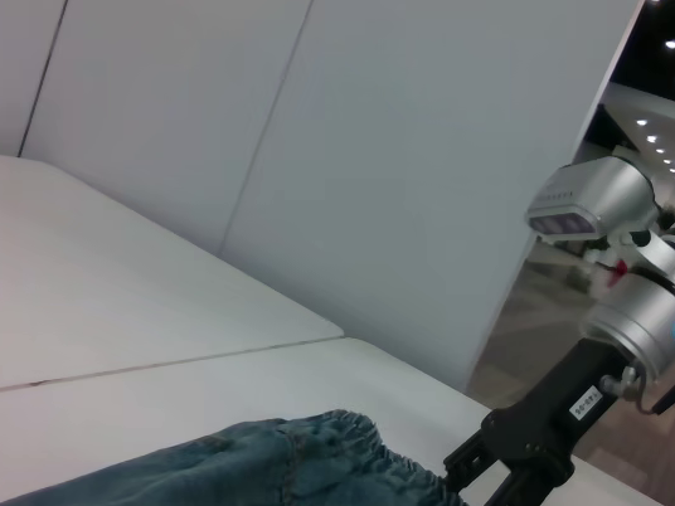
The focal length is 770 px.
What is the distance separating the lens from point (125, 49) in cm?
114.0

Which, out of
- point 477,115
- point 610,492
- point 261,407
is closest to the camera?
point 261,407

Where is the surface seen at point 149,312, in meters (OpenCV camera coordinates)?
(-0.180, 0.057, 0.728)

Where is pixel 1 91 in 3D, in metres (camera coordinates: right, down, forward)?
(-0.484, -0.233, 1.107)

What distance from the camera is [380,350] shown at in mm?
902

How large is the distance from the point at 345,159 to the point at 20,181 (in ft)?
1.448

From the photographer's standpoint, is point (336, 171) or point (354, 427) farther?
point (336, 171)

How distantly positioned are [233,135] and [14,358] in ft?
1.916

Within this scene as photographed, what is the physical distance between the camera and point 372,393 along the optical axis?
2.444 feet

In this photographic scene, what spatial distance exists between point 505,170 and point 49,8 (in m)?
0.698

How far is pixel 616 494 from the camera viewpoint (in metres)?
0.729

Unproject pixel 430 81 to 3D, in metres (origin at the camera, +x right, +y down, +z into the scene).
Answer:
(0.113, -0.210, 0.945)

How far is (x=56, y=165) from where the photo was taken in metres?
1.196

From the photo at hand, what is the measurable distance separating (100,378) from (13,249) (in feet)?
0.868

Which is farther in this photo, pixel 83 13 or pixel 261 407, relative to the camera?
pixel 83 13

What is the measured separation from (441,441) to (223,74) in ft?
2.023

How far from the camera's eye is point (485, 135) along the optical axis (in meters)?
0.915

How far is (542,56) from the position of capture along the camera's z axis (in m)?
0.889

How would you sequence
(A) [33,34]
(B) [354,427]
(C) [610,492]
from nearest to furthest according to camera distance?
(B) [354,427] → (C) [610,492] → (A) [33,34]

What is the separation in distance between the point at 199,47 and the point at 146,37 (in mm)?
95

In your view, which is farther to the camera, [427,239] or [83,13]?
[83,13]

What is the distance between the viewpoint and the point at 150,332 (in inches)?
26.73

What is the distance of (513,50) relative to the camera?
0.902m
